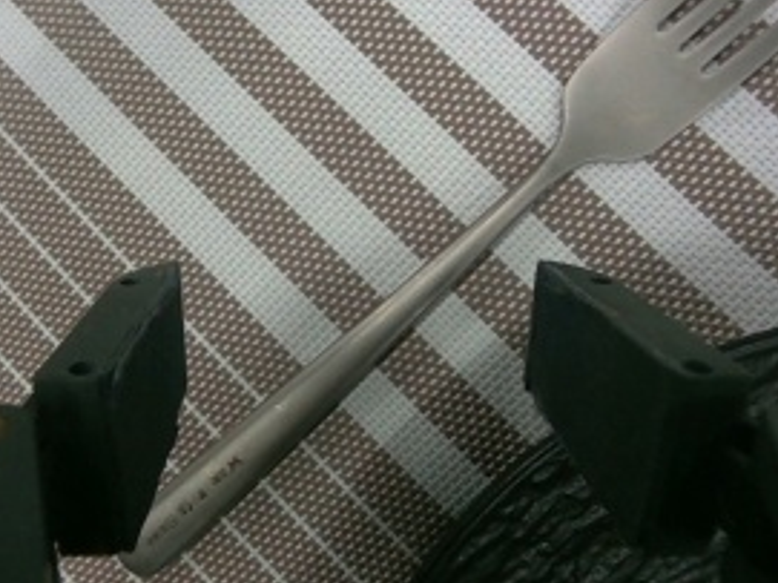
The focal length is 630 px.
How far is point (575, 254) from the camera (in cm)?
12.8
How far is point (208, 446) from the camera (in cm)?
13.9
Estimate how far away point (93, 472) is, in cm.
7.0
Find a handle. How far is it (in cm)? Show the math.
Location: (259, 440)
Opposite edges: (125, 565), (556, 163)
Span in pixels = √((556 - 125)² + (565 - 163)²) = 589 px
Physical span ≈ 12.9 cm
Distance from the camera = focal length · physical span / span in pixels = 630 · 12.9 / 589 = 13.8 cm
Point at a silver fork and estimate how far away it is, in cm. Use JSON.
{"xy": [655, 73], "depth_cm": 12.3}
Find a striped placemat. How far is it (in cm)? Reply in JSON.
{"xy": [30, 104], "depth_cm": 14.5}
